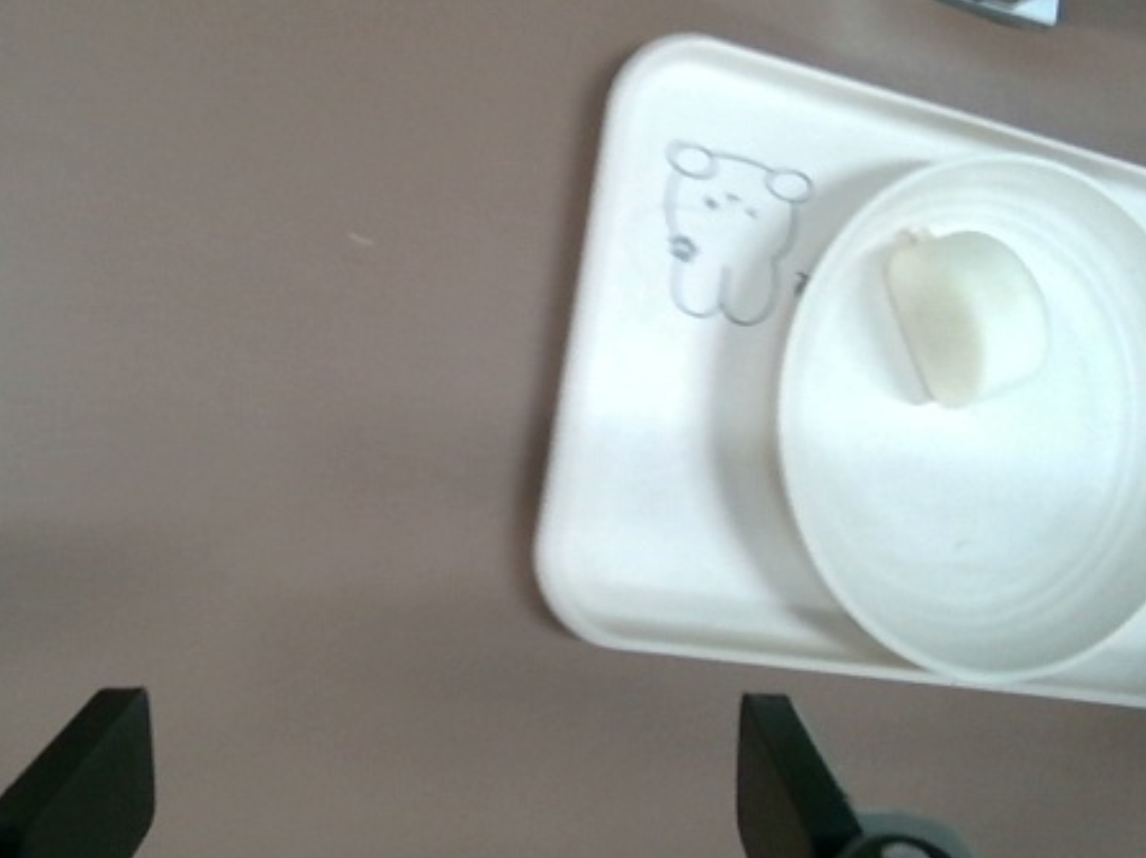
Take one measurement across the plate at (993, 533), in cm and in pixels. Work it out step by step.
Real size ≈ 21.2 cm
Edge pixels: (995, 157), (995, 679)
Apparent size = 679 - 157 = 522 px
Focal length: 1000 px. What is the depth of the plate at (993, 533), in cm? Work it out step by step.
Depth = focal length · real size / apparent size = 1000 · 21.2 / 522 = 40.6 cm
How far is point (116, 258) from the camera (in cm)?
32.2
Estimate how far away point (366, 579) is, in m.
0.34
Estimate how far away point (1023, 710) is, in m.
0.41
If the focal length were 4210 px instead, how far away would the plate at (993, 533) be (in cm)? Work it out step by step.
Depth = focal length · real size / apparent size = 4210 · 21.2 / 522 = 171.0 cm
